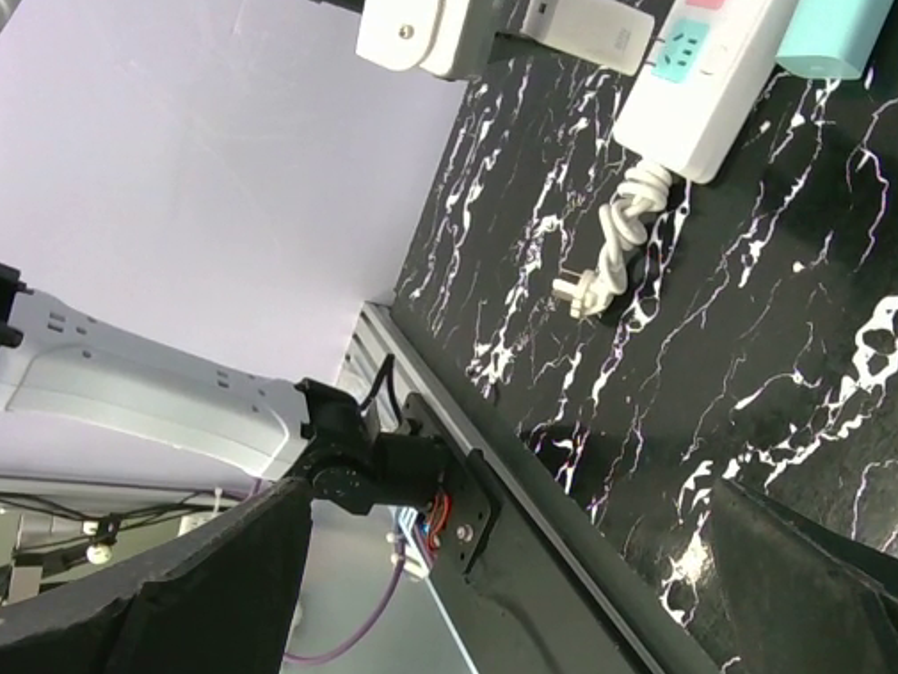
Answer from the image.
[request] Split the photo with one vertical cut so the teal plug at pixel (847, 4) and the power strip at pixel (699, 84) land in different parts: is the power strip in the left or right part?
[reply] Left.
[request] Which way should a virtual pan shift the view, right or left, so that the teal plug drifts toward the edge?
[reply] Left.
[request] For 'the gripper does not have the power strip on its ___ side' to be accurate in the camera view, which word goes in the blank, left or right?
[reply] Left.
